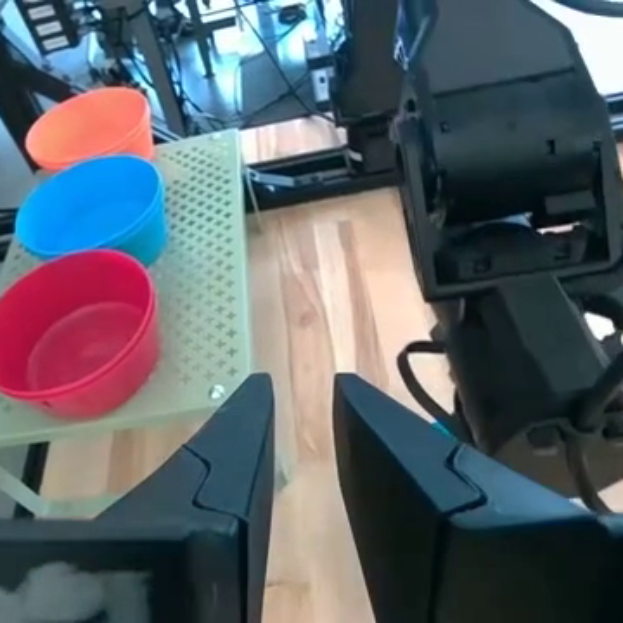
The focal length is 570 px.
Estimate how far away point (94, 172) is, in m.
0.470
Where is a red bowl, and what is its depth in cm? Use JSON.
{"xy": [66, 338], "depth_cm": 40.5}
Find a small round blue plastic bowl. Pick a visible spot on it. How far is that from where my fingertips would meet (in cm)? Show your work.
Where the fingertips would meet: pixel (316, 405), depth ~ 10.9 cm
Small round blue plastic bowl: pixel (94, 208), depth ~ 47.2 cm
Ahead = object depth - fingertip depth = 47.2 - 10.9 = 36.3 cm
Right of the fingertips ~ -15.0 cm
Down from the fingertips ~ -10.3 cm
Distance = sqrt(ahead**2 + right**2 + down**2) = sqrt(36.3**2 + (-15.0)**2 + (-10.3)**2) = 40.6 cm
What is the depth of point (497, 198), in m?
0.220
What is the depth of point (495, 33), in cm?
21.8
